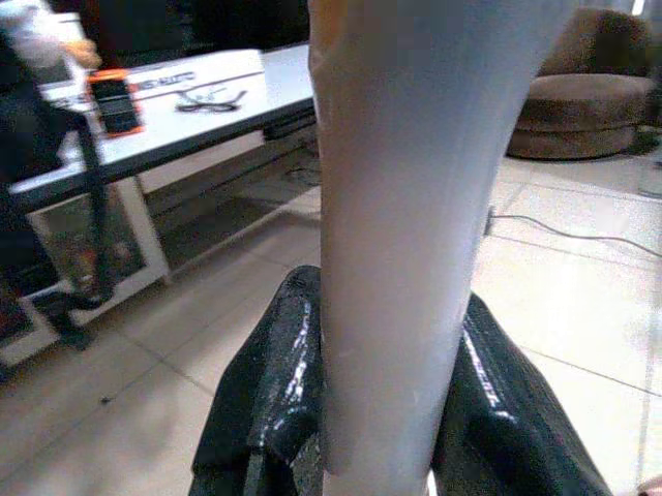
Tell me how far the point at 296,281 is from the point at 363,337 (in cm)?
2.3

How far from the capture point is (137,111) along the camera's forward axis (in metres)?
0.619

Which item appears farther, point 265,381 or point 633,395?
point 633,395

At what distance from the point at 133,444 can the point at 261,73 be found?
2.799 ft

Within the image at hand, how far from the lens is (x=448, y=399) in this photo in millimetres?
62

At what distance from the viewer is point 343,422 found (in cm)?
6.7

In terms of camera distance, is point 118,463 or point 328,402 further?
point 118,463

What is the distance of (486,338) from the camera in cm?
6.4

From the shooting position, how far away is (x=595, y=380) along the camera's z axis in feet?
3.002

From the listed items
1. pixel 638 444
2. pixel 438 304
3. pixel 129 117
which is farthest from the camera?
pixel 638 444

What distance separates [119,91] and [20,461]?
81.3cm

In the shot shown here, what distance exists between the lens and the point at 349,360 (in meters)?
0.061

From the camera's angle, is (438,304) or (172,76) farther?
(172,76)

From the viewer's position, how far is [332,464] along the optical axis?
0.073 meters

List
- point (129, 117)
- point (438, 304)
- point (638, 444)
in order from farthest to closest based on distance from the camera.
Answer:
point (638, 444) > point (129, 117) > point (438, 304)

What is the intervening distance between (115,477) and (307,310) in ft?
3.210

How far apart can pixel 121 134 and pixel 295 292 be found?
640 millimetres

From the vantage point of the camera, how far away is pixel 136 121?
0.619m

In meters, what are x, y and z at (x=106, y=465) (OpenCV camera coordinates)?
(-0.464, 0.436, 0.856)

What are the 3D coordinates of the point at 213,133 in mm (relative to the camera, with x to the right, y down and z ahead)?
(-176, -170, 613)

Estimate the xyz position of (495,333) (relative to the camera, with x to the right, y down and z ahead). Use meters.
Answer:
(0.025, 0.013, 0.066)

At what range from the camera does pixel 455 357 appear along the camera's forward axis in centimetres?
6.3
